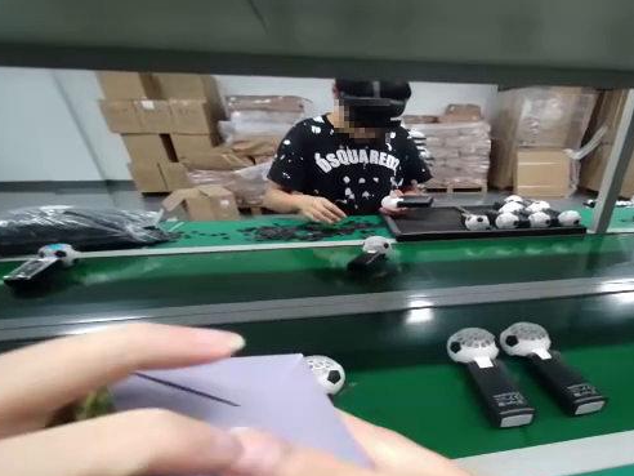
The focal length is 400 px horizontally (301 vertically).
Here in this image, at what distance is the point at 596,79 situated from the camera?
94.5cm

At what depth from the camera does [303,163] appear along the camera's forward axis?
1.387m

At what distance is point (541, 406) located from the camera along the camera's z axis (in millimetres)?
339

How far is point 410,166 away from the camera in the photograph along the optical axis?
1.478 meters

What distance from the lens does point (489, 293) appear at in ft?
3.920

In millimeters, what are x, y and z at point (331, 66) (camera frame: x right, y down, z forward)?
(58, -544, 1168)

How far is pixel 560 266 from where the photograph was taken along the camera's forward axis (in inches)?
43.22

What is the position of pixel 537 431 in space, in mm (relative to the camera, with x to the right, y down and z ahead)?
(210, 249, 316)

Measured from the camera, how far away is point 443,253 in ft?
3.928

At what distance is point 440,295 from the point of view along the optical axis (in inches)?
49.35

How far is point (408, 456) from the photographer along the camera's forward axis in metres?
0.117
